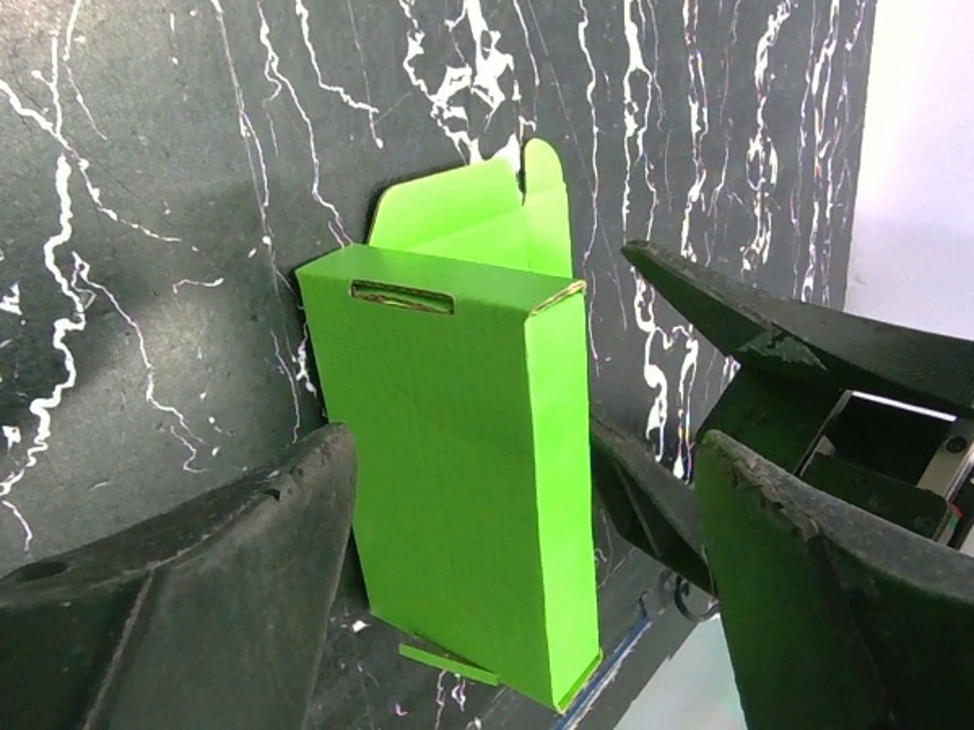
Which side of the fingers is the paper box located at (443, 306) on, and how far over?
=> Left: 0.8in
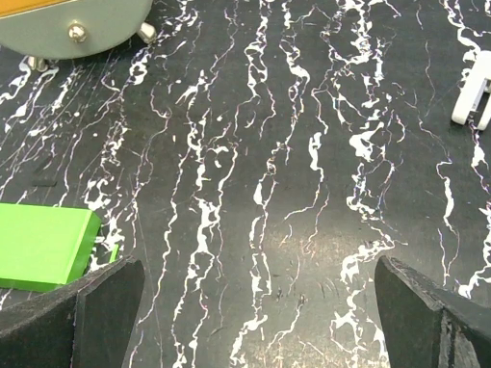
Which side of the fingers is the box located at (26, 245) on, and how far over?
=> Left: 9.5in
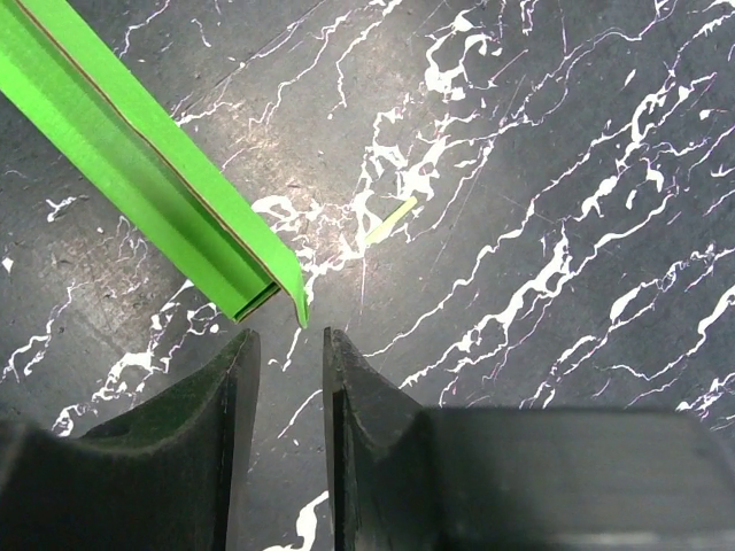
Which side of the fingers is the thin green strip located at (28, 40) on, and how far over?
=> Left: 2.9in
